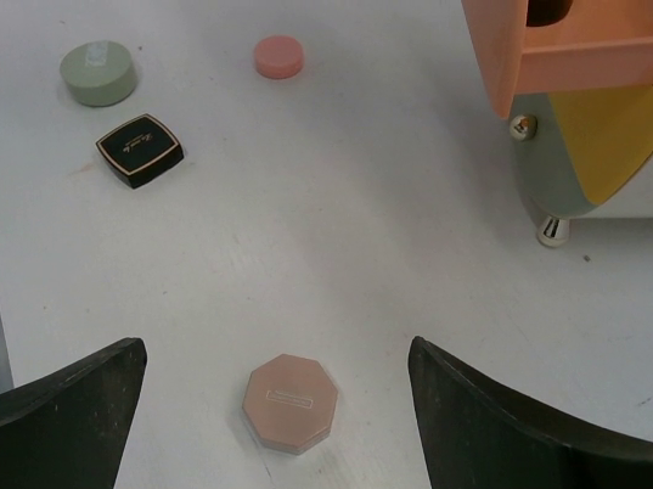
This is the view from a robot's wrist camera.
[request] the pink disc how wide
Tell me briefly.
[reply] I'd say 5.4 cm.
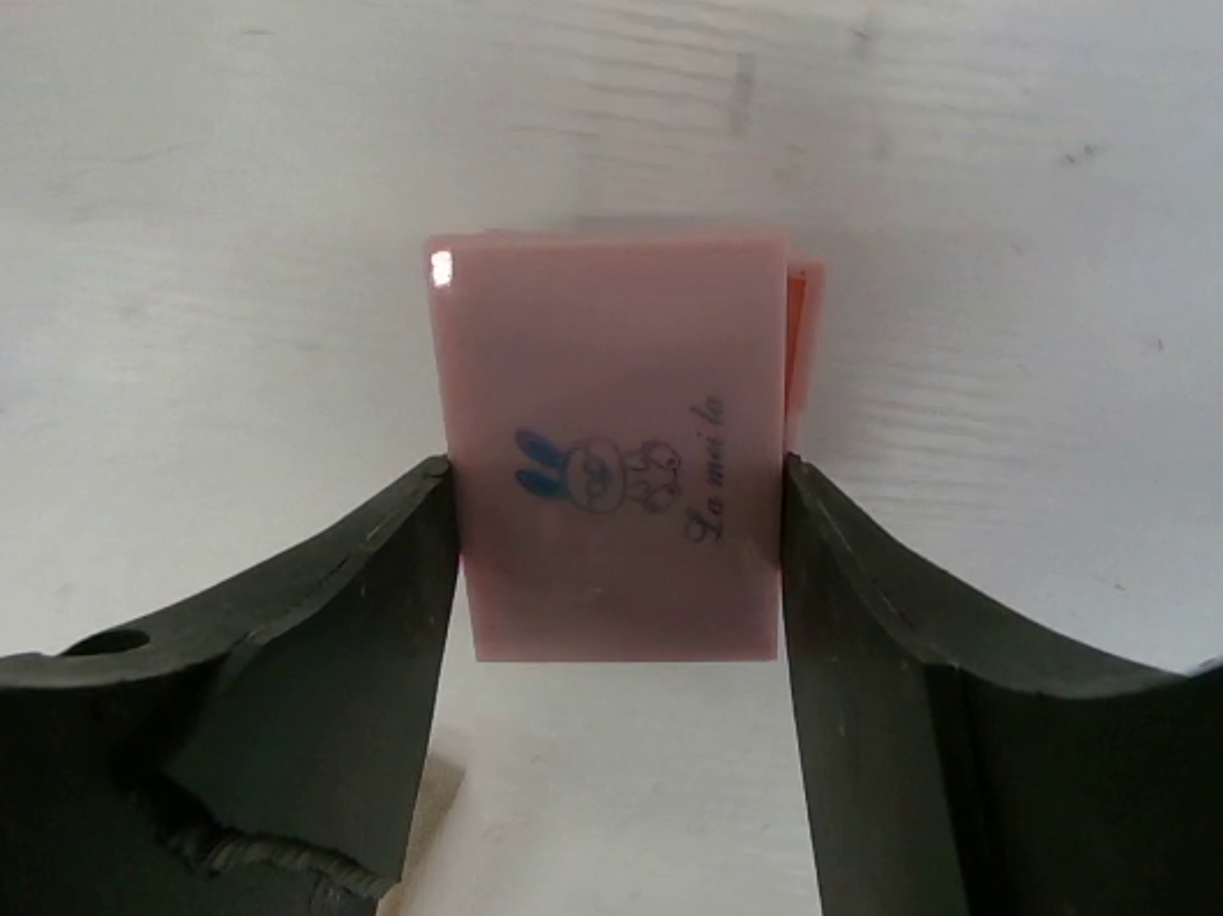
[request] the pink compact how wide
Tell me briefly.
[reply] I'd say 5.1 cm.
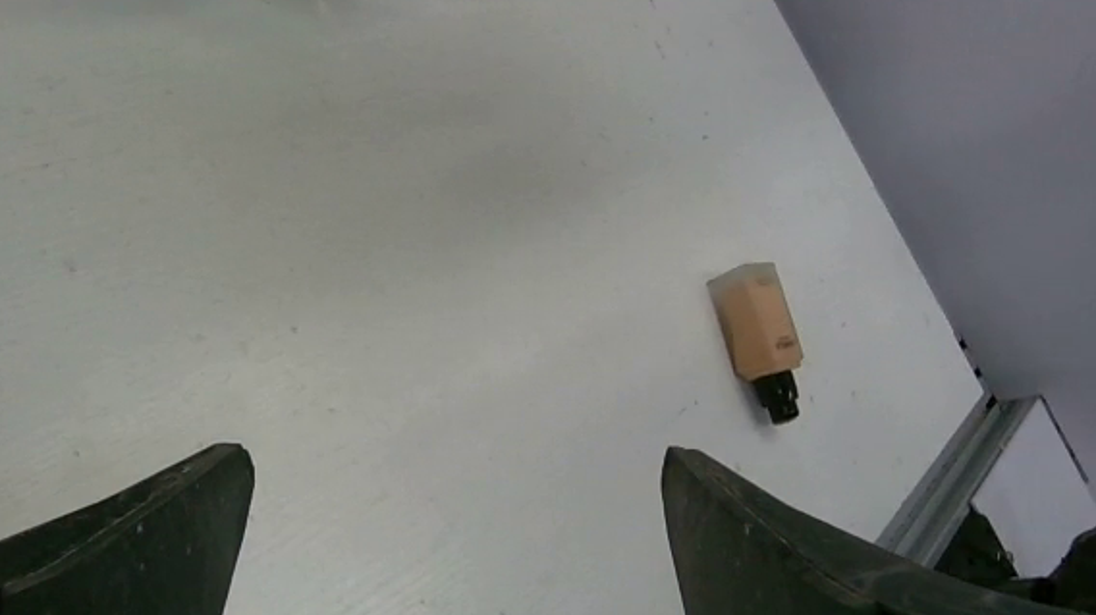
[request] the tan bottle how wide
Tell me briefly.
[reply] I'd say 4.1 cm.
